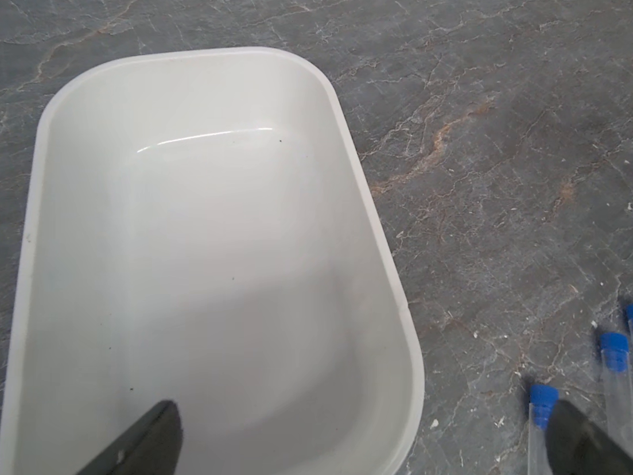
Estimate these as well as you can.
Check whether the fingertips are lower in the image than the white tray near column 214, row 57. yes
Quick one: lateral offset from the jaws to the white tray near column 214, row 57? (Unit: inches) 3.6 in to the left
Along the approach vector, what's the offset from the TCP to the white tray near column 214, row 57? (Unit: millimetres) 193 mm
